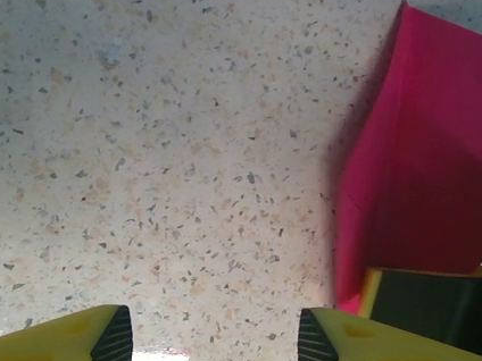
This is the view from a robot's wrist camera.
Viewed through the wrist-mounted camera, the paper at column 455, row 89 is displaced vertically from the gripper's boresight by 0.010 metres up.
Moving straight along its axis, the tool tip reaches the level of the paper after 0.139 metres.
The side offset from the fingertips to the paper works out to 0.114 metres to the right.
